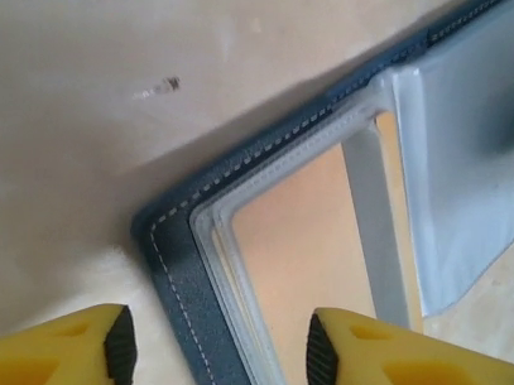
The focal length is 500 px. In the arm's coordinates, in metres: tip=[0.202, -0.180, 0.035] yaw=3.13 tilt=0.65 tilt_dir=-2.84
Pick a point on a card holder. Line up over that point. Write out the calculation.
Card holder: pixel (335, 210)
Spot straight below the gripper: (160, 278)
Gap right in the picture ≈ 0.056 m
Gap up in the picture ≈ 0.004 m
Picture right, in the arm's axes = (cos(yaw), sin(yaw)) = (cos(3.13), sin(3.13)) = (-1.000, 0.012)
Picture up, in the arm's axes = (-sin(yaw), cos(yaw)) = (-0.012, -1.000)
Move = gap right · picture right + gap up · picture up = 0.056 · (-1.000, 0.012) + 0.004 · (-0.012, -1.000) = (-0.056, -0.003) m
Target = tip + move = (0.202, -0.180) + (-0.056, -0.003) = (0.146, -0.183) m
Length of the move = √((-0.056)² + (-0.003)²) = 0.056 m
Lined up already (within 0.02 m)? 0.056 ≥ 0.02, so no
